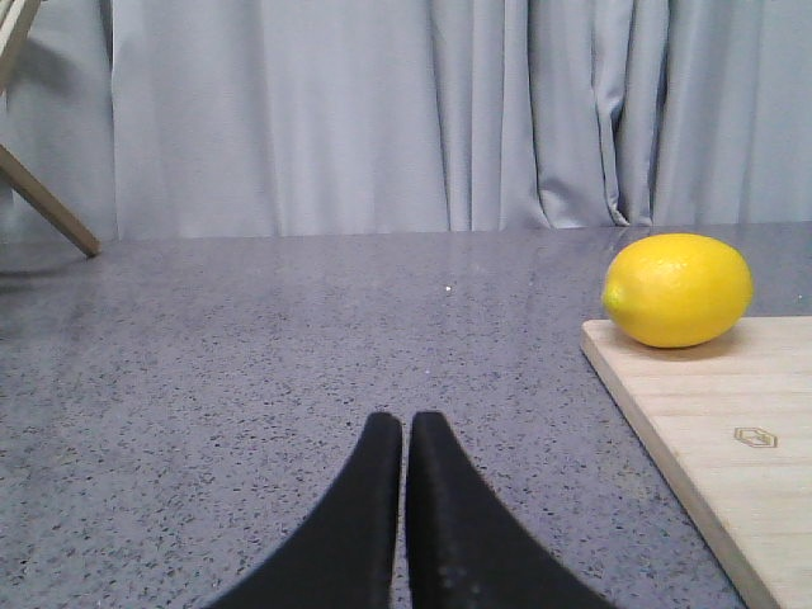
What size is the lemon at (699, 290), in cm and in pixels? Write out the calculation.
True size: about 7.9 cm
Endpoints: (604, 290), (753, 290)
Size in pixels = 753 - 604 = 149 px
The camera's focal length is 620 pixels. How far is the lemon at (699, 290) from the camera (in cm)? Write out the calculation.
Distance = focal length * true size / size in pixels = 620 * 7.9 / 149 = 32.9 cm
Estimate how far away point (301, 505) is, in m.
0.270
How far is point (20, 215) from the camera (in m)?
0.711
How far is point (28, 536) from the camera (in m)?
0.256
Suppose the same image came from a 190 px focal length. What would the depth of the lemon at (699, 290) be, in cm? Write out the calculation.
Distance = focal length * true size / size in pixels = 190 * 7.9 / 149 = 10.1 cm
